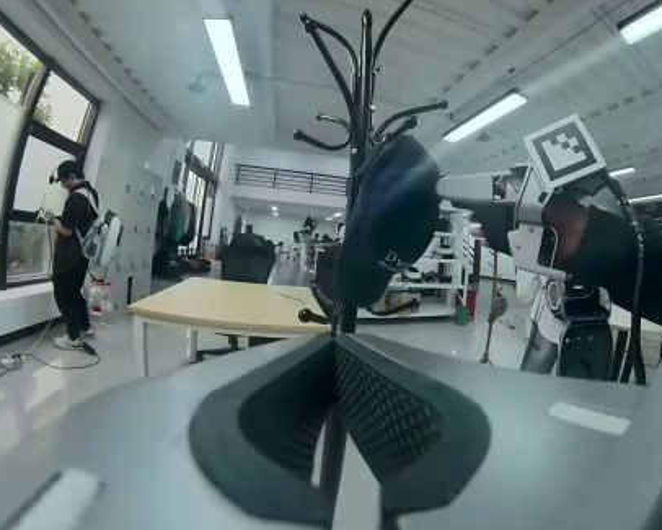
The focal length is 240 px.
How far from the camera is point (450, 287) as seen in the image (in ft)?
12.142

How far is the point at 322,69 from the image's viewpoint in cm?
193.7

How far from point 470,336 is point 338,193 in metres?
3.319

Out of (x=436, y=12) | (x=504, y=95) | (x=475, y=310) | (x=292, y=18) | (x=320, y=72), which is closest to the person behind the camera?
(x=436, y=12)

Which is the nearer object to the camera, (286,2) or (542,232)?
(542,232)

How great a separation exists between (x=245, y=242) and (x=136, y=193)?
1.616m

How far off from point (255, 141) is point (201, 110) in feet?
3.271

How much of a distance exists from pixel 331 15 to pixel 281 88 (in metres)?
1.205

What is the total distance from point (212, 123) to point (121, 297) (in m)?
2.821

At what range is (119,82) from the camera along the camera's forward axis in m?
1.757

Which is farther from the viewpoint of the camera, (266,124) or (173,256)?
(173,256)

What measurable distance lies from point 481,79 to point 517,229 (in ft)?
7.869

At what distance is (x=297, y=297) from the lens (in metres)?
1.693

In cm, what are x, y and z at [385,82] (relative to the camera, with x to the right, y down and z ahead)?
(57.6, -186.3, 205.3)

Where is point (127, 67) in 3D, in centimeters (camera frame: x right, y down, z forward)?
(-233.3, -208.9, 170.9)

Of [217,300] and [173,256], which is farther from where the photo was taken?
[173,256]

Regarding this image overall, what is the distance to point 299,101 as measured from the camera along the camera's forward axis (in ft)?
8.431

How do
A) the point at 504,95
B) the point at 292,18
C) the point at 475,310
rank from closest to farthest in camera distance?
the point at 292,18, the point at 504,95, the point at 475,310

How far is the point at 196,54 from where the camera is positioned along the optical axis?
1669 mm

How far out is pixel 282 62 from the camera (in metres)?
1.855

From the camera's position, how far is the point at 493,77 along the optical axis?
58.82 inches

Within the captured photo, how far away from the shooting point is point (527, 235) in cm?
20.8

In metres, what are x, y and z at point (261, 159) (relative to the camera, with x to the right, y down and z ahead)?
(-1.338, -1.989, 4.271)
